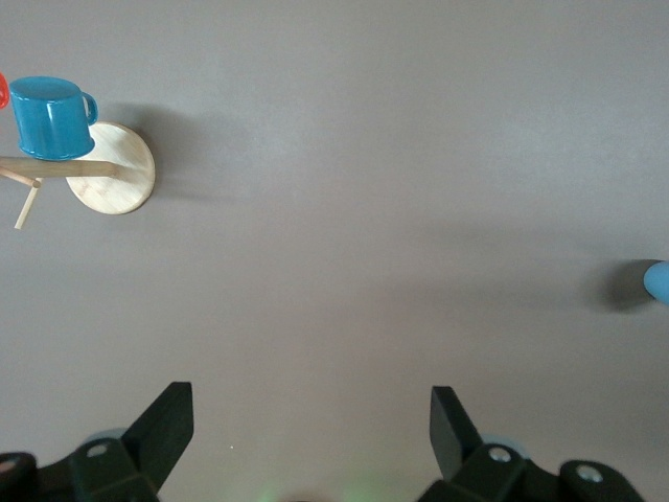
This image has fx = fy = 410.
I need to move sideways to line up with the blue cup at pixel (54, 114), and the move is 29 cm to the left.
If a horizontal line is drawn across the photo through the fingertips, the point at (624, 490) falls below it.
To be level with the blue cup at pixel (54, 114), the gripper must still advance 28 cm.
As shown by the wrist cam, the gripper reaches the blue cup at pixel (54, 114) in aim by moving up.
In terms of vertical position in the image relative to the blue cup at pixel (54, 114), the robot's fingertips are further down.
